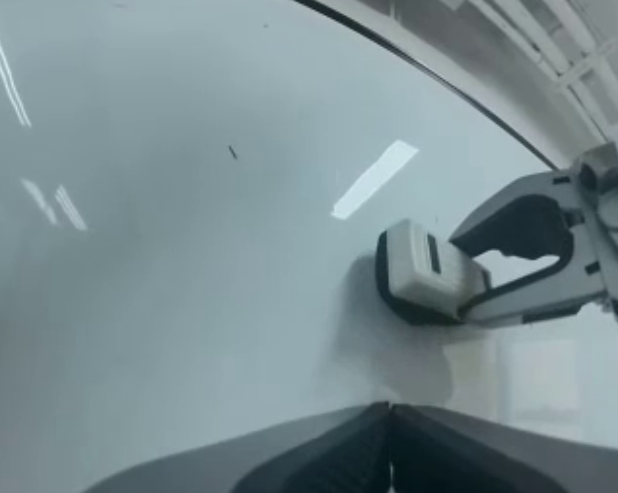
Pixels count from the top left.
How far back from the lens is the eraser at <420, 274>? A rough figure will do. I'd say 6 in.
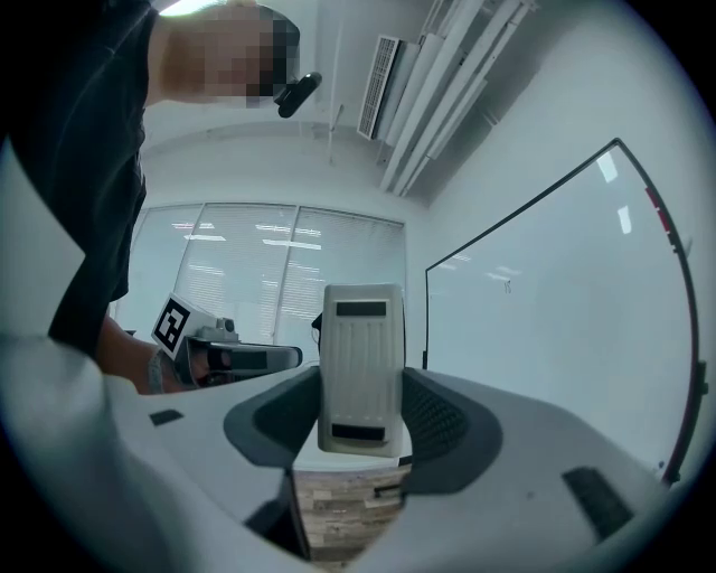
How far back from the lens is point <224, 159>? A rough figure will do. I'd say 62 in.
